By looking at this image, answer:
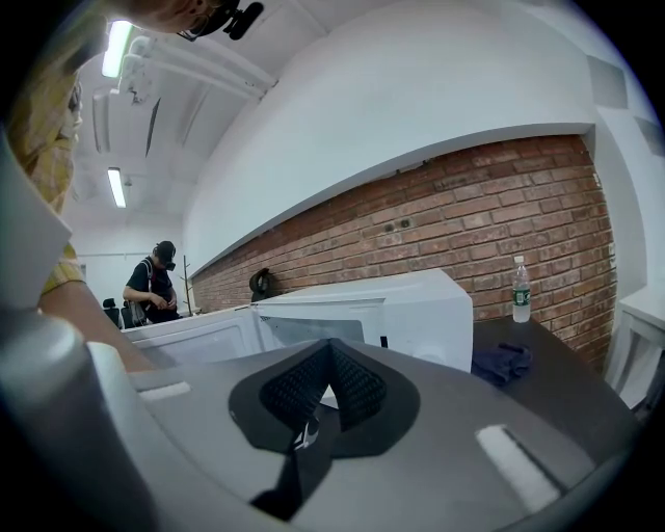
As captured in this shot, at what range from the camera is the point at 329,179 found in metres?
0.659

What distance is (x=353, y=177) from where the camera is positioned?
2.004ft

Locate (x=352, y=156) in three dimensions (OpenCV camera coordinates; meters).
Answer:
(0.083, -0.459, 0.590)

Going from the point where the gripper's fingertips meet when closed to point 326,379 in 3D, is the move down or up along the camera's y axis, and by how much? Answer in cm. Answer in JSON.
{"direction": "down", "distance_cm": 3.1}

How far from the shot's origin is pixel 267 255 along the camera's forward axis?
3.757 ft

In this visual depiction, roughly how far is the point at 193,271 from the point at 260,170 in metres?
2.562

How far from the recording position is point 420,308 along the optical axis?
0.155 meters

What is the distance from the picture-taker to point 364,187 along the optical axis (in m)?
0.699

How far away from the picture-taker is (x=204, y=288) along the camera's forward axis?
2.375 m

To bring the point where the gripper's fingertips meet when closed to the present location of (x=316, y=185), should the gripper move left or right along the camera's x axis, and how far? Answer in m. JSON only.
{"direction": "left", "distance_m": 0.073}

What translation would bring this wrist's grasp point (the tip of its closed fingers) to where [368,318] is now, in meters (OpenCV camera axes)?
(0.057, 0.024, 0.107)

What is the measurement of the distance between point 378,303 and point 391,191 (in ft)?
1.975

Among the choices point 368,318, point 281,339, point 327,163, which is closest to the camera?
point 368,318

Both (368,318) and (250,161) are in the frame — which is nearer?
(368,318)

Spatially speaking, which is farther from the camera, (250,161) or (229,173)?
(229,173)

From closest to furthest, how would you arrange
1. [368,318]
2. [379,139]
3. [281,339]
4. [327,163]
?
[368,318] → [281,339] → [379,139] → [327,163]

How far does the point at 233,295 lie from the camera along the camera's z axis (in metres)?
1.570

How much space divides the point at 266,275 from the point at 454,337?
105.1 centimetres

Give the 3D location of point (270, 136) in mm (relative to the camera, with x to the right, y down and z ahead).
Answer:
(-446, -911, 895)

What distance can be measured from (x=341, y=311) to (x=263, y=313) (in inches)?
8.92

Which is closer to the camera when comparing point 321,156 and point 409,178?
point 409,178

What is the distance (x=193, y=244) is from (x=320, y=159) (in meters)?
2.824

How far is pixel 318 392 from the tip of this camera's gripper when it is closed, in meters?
0.038

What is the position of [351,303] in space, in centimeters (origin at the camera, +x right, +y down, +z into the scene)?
(2.7, 5.9, 22.6)

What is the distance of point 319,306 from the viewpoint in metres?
0.259

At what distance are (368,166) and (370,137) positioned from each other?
13.9 cm

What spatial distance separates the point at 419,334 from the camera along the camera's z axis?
154mm
